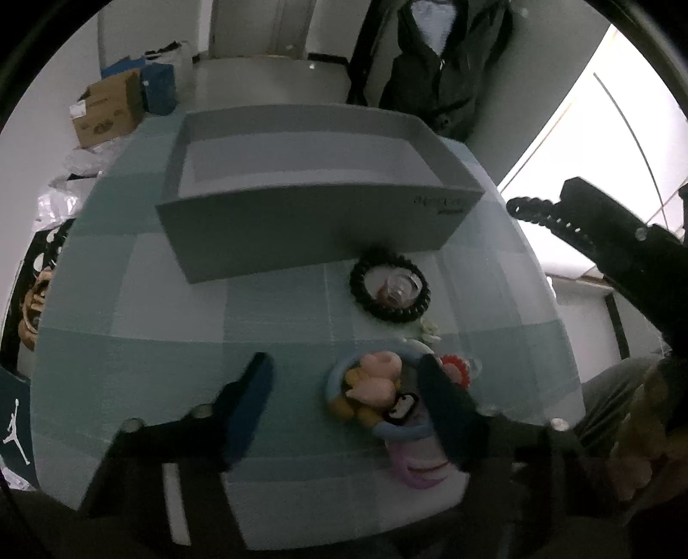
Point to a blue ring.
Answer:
[379, 396]

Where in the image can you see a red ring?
(456,368)

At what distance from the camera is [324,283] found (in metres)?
0.159

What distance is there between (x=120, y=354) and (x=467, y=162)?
403 millimetres

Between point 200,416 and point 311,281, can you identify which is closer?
point 200,416

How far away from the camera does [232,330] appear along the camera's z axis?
0.432ft

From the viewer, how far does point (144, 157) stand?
0.175m

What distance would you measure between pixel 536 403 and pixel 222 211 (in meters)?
0.239

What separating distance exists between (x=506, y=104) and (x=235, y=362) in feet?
1.869

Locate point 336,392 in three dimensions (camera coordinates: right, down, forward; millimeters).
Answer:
(-4, 47, 121)

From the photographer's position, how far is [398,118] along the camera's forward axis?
180mm

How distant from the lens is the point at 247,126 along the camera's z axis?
15.1cm

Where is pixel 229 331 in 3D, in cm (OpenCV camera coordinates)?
(-6.1, 2.0, 13.1)

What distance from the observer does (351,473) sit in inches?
4.34

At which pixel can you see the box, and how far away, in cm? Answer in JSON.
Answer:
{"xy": [310, 241], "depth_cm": 14.2}

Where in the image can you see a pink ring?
[415, 467]

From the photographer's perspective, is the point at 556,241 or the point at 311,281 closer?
the point at 311,281

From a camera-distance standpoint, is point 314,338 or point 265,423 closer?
point 265,423

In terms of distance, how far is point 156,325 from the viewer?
12.0 cm

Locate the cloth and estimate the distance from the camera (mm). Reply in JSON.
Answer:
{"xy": [172, 310], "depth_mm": 127}

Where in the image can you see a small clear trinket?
(398, 288)

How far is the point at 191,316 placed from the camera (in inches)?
5.06

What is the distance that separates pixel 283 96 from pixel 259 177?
1.383 metres
